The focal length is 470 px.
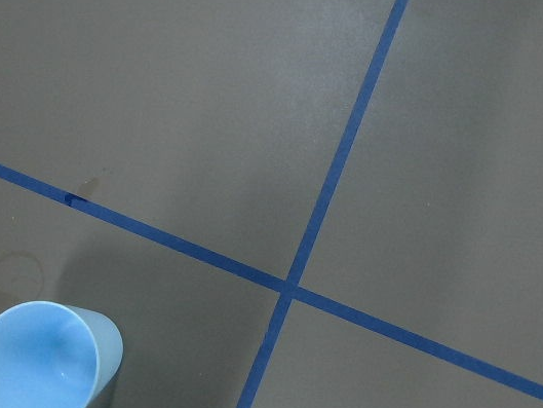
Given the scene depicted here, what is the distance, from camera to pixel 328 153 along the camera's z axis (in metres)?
0.38

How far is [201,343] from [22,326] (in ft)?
0.41

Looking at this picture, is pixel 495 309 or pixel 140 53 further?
pixel 140 53

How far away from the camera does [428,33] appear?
1.313 feet

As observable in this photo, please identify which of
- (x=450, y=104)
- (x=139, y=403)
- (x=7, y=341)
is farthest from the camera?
(x=450, y=104)

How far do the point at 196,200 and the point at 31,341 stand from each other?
15.5 centimetres

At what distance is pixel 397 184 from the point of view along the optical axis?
0.38 meters

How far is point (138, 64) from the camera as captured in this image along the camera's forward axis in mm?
394

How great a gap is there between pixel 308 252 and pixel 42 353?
0.694 feet

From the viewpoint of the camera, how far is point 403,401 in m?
0.35

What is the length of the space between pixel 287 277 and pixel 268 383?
0.259ft

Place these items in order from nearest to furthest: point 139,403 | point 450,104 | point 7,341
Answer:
point 7,341 < point 139,403 < point 450,104

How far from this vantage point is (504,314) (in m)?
0.36

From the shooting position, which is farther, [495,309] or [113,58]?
[113,58]

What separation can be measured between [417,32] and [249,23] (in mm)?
141

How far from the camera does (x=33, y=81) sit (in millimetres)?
391

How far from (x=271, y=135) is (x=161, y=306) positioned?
0.527ft

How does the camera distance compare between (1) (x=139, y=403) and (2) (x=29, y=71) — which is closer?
(1) (x=139, y=403)

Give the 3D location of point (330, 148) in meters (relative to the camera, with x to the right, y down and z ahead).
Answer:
(0.047, -0.045, 0.383)

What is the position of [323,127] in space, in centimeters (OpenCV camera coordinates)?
(4.3, -6.2, 38.6)

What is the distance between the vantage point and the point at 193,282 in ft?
1.20

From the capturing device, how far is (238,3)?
0.40 meters

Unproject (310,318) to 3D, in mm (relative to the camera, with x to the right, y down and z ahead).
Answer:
(30, 86, 362)
